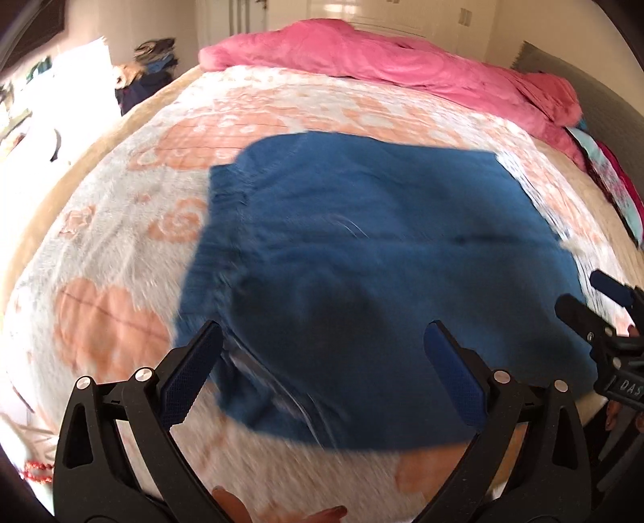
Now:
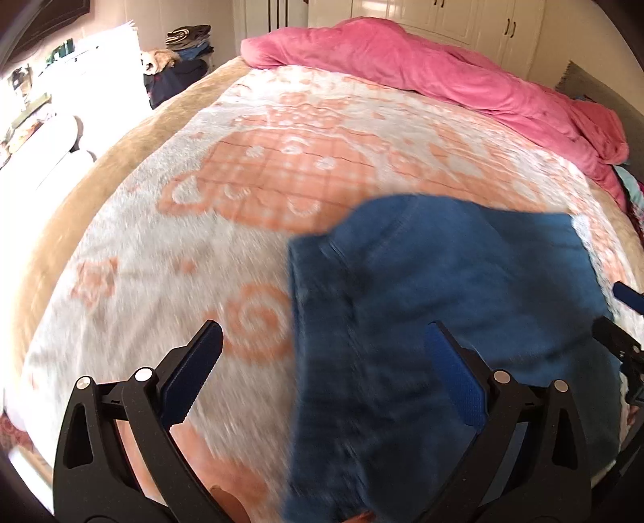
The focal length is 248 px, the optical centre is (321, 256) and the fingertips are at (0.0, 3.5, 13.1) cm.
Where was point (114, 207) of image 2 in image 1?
[95, 175]
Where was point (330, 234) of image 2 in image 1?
[236, 161]
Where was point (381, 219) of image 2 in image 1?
[274, 148]
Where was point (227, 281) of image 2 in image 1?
[167, 201]
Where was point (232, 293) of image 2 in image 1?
[170, 207]
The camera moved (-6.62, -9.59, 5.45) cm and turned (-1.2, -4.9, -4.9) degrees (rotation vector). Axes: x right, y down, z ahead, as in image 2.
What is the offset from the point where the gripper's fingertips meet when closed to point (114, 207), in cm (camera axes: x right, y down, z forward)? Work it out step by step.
Same point in image 1: (95, 175)
Lens distortion: too large to triangulate
Depth by eye ≈ 20.5 cm
Right of the camera ≈ -23.6 cm
Down from the camera ≈ -5.5 cm
Offset = (right, down, depth) - fingertips = (-23.6, -5.5, 20.5) - (0.0, 3.5, 13.1) = (-23.6, -9.0, 7.4) cm
Is that point where the fingertips would close? no
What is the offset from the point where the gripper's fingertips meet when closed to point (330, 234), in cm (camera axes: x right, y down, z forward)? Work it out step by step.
Same point in image 1: (236, 161)
Lens distortion: too large to triangulate
Depth by eye ≈ 19.2 cm
Right of the camera = (x - centre x) · depth / focal length = (330 - 321) · 19.2 / 248 = 0.7 cm
Down from the camera = (y - centre y) · depth / focal length = (234 - 256) · 19.2 / 248 = -1.7 cm
Offset = (right, down, depth) - fingertips = (0.7, -1.7, 19.2) - (0.0, 3.5, 13.1) = (0.7, -5.2, 6.1) cm
Is that point where the fingertips would close? no
